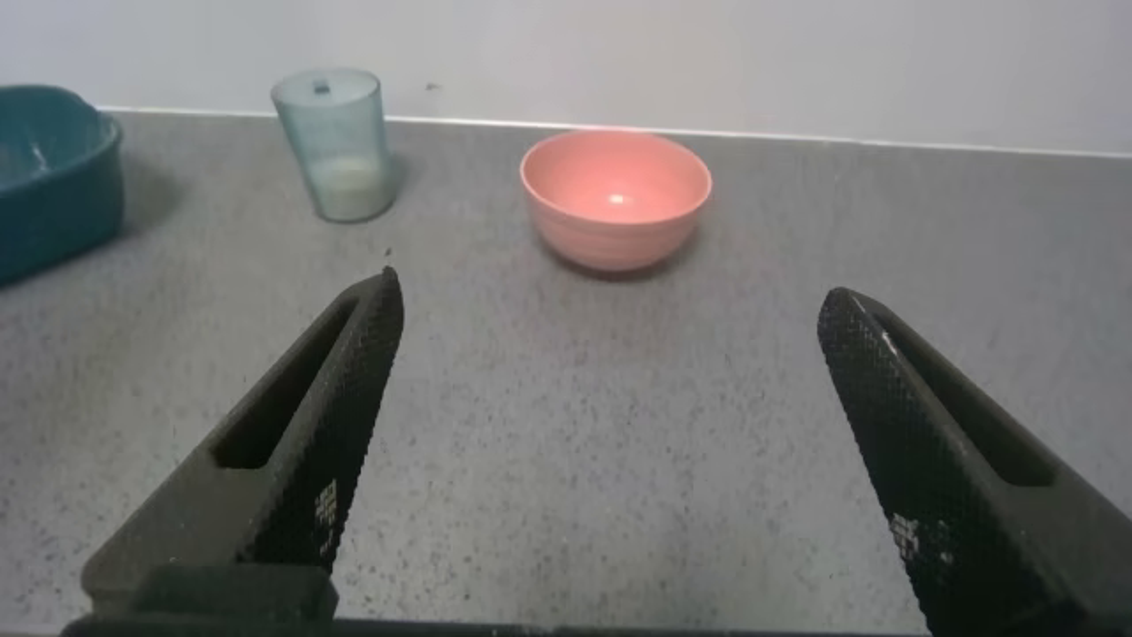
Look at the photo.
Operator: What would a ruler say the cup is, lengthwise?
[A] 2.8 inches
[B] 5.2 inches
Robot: [B] 5.2 inches
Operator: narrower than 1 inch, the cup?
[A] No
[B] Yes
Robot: [A] No
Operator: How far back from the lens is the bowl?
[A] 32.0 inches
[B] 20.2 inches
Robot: [B] 20.2 inches
